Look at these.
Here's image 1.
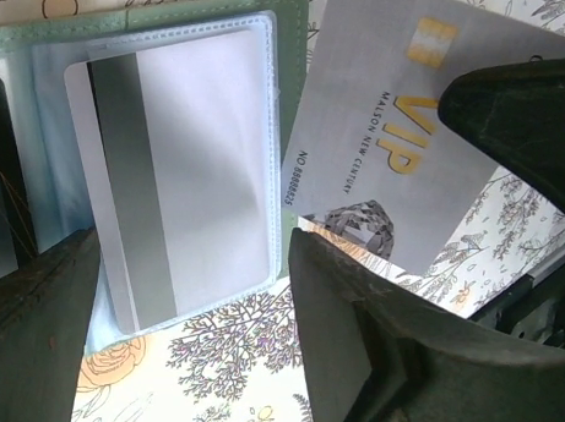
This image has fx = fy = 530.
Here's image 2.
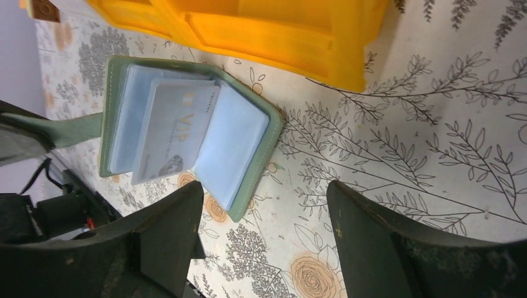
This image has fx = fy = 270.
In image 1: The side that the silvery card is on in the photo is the right.
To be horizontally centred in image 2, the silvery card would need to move right.
